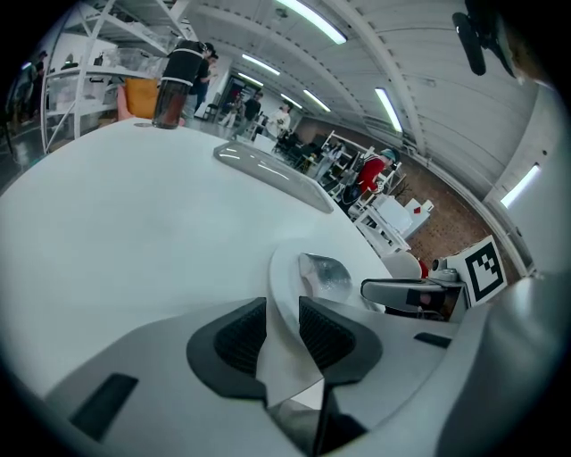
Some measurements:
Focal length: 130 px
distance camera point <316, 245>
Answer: 21.9 centimetres
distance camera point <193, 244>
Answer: 11.3 centimetres
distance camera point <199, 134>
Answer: 33.2 centimetres
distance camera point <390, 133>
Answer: 260.4 centimetres
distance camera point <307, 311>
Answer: 9.1 centimetres
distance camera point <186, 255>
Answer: 10.1 centimetres
